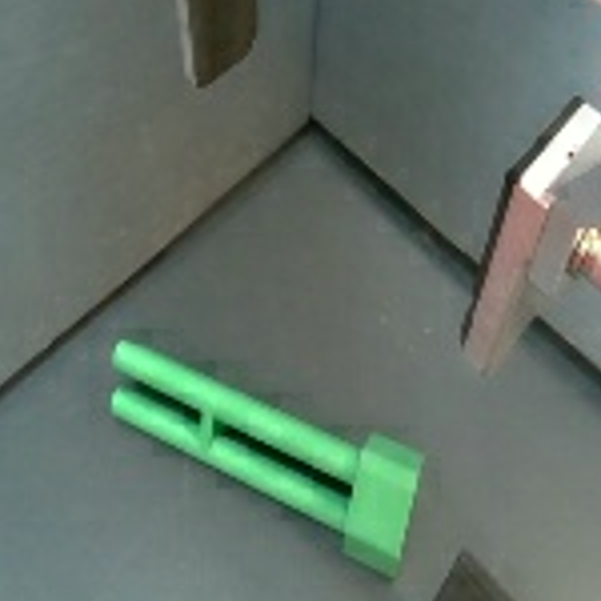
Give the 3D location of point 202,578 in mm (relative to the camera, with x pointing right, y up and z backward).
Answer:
(-44, -94, -280)

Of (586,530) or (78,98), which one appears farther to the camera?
(78,98)

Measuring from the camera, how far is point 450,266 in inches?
14.32

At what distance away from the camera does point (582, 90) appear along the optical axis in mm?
327

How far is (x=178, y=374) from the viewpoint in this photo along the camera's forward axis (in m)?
0.29

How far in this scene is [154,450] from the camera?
1.014ft

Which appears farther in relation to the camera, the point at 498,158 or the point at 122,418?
the point at 498,158

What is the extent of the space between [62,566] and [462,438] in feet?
0.64

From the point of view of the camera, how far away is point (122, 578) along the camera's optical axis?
0.28 m

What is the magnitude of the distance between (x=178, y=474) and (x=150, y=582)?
1.59 inches

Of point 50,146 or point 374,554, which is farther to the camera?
point 50,146

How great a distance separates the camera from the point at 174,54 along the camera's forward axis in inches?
14.02

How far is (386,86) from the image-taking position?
38.3 centimetres

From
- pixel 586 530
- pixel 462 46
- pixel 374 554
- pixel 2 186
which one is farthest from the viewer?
pixel 462 46

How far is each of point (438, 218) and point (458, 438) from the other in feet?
0.33

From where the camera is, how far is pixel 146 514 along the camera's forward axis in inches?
11.56

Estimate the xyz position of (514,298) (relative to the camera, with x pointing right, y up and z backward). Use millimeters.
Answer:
(45, 0, -132)

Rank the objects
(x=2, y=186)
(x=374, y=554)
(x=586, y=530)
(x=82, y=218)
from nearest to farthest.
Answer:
(x=374, y=554)
(x=586, y=530)
(x=2, y=186)
(x=82, y=218)

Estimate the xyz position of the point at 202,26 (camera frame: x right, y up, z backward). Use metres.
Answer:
(-0.024, 0.050, -0.153)

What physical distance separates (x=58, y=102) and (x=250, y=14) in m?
0.20

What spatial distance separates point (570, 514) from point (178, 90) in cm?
26.6

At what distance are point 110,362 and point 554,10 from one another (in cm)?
27.6

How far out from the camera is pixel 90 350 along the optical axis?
13.22 inches
